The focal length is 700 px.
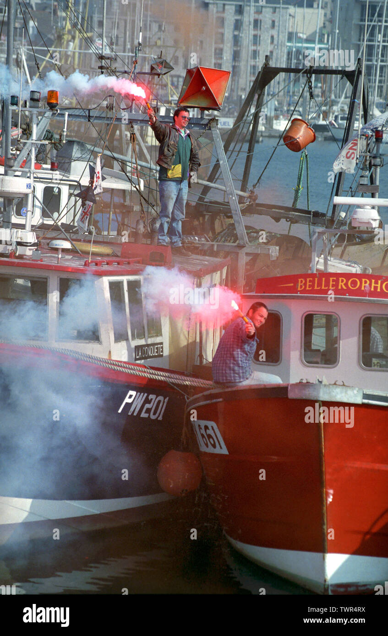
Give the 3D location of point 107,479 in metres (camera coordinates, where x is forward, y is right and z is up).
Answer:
(9.02, -1.11, -2.08)

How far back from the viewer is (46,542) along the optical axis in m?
8.76

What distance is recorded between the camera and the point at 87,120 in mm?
11633

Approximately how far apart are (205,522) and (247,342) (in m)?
3.02

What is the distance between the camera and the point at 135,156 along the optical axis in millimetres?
10320

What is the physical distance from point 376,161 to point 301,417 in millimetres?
7351

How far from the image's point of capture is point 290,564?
26.5ft

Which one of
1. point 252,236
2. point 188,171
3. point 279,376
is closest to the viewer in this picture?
point 279,376

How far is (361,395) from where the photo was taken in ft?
23.9

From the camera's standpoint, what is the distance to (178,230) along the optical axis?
11.4 m

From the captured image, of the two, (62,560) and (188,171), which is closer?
(62,560)

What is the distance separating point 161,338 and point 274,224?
113 ft

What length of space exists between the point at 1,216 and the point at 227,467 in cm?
658

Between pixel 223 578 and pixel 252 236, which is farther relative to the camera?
pixel 252 236

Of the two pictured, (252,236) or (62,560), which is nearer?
(62,560)

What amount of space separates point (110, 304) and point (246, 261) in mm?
7326

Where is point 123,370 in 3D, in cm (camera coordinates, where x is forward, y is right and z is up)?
(852, -85, -64)

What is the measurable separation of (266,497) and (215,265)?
13.5 ft

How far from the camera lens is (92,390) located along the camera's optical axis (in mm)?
8555

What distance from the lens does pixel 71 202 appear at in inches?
634

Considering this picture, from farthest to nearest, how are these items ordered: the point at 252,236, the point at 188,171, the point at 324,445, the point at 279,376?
the point at 252,236 > the point at 188,171 > the point at 279,376 > the point at 324,445

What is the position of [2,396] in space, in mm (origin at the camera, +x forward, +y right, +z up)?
(8516, -2316, -947)

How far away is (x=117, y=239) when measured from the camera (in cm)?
1334
